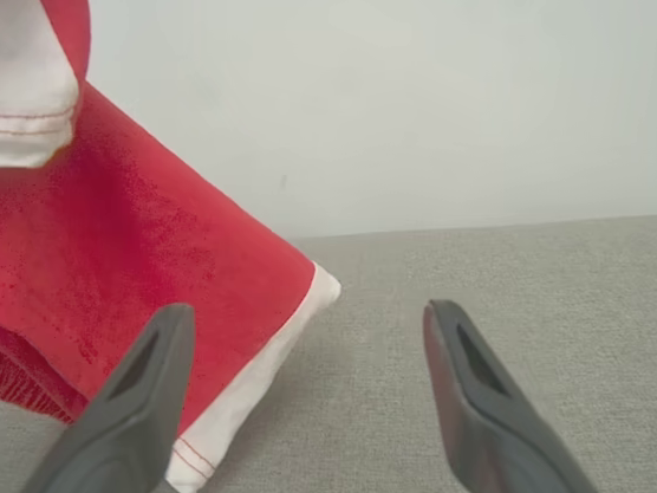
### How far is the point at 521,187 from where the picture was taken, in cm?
63.4

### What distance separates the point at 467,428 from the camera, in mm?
84

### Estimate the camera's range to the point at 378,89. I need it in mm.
609

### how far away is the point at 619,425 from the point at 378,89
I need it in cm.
42.5

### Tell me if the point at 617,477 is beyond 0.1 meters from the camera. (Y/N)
Y

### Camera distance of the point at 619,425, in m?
0.276

